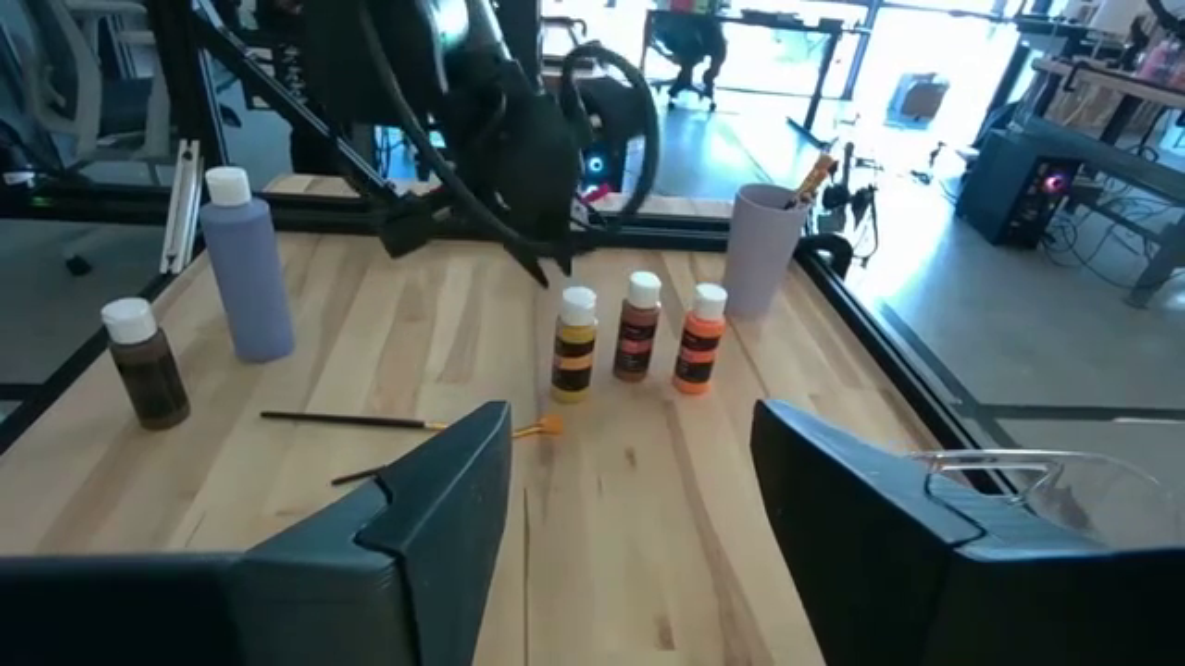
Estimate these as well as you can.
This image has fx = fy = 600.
the purple cup at column 767, row 224 span across (inches)	2.6
the purple cup at column 767, row 224 max extent (inches)	5.7
the orange bottle at column 706, row 317 camera range (inches)	19.8
more distant of the purple cup at column 767, row 224 / the purple bottle at column 236, row 213	purple cup
length of the purple bottle at column 236, row 213 (inches)	6.6
